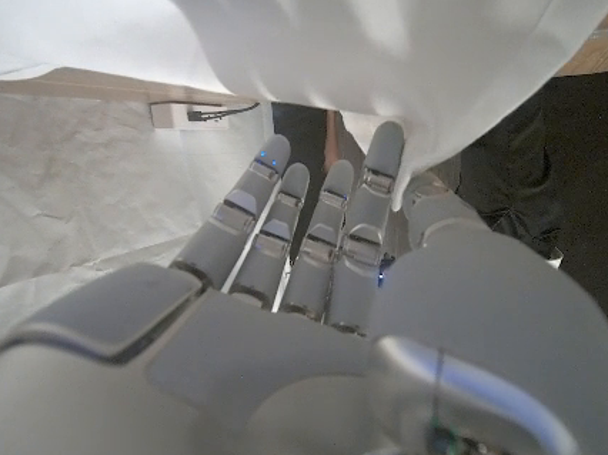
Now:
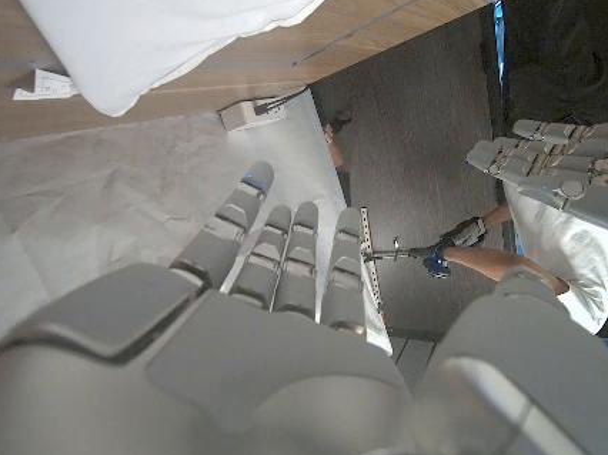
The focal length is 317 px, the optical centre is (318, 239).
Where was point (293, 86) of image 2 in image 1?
[235, 102]
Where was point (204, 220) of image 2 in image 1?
[92, 222]
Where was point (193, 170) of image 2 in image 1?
[93, 164]
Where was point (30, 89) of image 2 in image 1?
out of view
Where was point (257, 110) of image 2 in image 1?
[191, 116]
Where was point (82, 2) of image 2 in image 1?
out of view
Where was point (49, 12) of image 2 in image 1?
out of view
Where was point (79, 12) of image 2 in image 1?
out of view
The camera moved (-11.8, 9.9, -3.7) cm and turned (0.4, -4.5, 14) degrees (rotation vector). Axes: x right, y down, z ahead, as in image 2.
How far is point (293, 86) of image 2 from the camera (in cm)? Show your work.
Match in image 1: (235, 102)
Lens distortion: small, but non-square pixels can throw off triangulation
Estimated depth ≈ 68.9 cm
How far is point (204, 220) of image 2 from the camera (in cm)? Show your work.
Match in image 1: (92, 222)
Lens distortion: small
Corrected for the turn = (92, 222) rotated by (-0.4, 4.5, -14) degrees = (130, 274)
Parallax in x = 130 − 204 = -74 px
Pixels from centre = 130 − 318 = -188 px
Depth = (focal length × move right − pixels from centre × move ahead) ÷ parallax = (317 × (-11.8) − (-188) × (-3.7)) ÷ (-74) = (-3740.6 − 695.6) ÷ (-74) = -4436.2 ÷ (-74) = 59.9 cm
